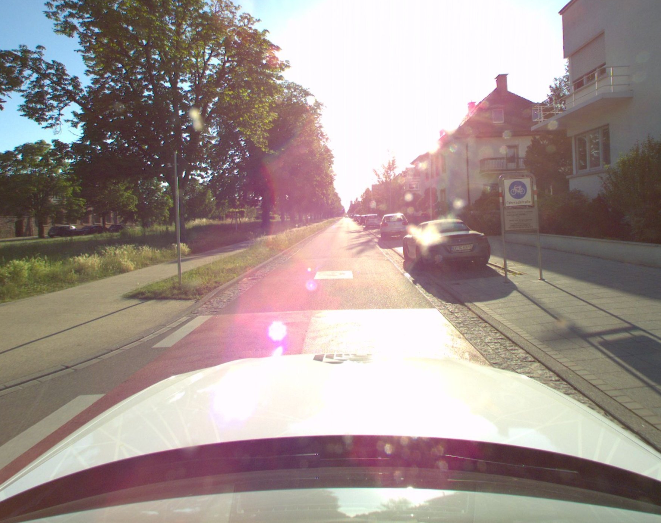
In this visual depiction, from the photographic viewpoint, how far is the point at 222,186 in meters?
33.6

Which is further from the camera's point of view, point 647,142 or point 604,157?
point 604,157

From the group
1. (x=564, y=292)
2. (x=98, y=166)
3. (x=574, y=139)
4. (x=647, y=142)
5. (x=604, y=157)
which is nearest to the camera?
(x=564, y=292)

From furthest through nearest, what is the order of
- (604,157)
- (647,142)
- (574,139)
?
1. (574,139)
2. (604,157)
3. (647,142)

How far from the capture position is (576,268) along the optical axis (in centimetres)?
803

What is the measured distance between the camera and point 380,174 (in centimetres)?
5771

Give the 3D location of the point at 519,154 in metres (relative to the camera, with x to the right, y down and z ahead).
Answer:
(15.96, -8.93, 29.29)

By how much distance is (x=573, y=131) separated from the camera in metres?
14.1

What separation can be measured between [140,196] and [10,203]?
18914 millimetres

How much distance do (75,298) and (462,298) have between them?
24.4 ft

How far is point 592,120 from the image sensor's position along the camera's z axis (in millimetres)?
12896

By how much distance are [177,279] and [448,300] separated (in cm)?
629

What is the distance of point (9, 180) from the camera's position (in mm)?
36069

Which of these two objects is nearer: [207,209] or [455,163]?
[455,163]

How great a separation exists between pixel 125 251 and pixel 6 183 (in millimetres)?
39555

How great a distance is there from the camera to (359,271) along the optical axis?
1009 centimetres

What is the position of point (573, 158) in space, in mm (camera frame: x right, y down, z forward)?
(10146, -4249, 14410)

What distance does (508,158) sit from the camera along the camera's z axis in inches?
1121

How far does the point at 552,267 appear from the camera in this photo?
8.42 meters

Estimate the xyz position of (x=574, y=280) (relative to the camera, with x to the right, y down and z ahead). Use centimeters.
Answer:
(473, 35, 699)

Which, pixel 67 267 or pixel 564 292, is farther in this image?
pixel 67 267

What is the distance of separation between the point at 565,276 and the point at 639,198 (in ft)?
14.0

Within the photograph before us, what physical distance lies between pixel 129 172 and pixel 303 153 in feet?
84.3
